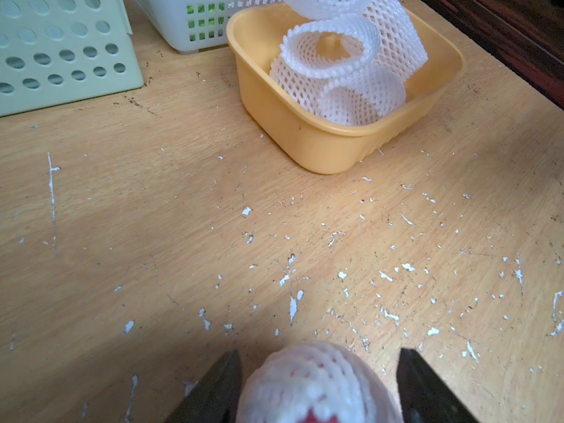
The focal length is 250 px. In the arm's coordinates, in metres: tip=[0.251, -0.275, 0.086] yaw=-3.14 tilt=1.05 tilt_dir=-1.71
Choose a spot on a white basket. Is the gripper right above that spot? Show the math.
White basket: at (36, 50)
Going straight down, the gripper lands at: (284, 375)
Gap right in the picture ≈ -0.191 m
Gap up in the picture ≈ 0.179 m
Picture right, in the arm's axes = (cos(yaw), sin(yaw)) = (cos(-3.14), sin(-3.14)) = (-1.000, -0.002)
Picture up, in the arm's axes = (-sin(yaw), cos(yaw)) = (0.002, -1.000)
Move = gap right * picture right + gap up * picture up = -0.191 * (-1.000, -0.002) + 0.179 * (0.002, -1.000) = (0.191, -0.179) m
Target = tip + move = (0.251, -0.275) + (0.191, -0.179) = (0.442, -0.454) m
Length of the move = sqrt(0.191^2 + (-0.179)^2) = 0.262 m
Lined up (within 0.02 m)? 0.262 >= 0.02, so no
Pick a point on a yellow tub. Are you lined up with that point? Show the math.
Yellow tub: at (324, 146)
Going straight down, the gripper lands at: (284, 375)
Gap right in the picture ≈ 0.016 m
Gap up in the picture ≈ 0.146 m
Picture right, in the arm's axes = (cos(yaw), sin(yaw)) = (cos(-3.14), sin(-3.14)) = (-1.000, -0.002)
Picture up, in the arm's axes = (-sin(yaw), cos(yaw)) = (0.002, -1.000)
Move = gap right * picture right + gap up * picture up = 0.016 * (-1.000, -0.002) + 0.146 * (0.002, -1.000) = (-0.016, -0.146) m
Target = tip + move = (0.251, -0.275) + (-0.016, -0.146) = (0.235, -0.421) m
Length of the move = sqrt((-0.016)^2 + (-0.146)^2) = 0.147 m
Lined up (within 0.02 m)? 0.147 >= 0.02, so no
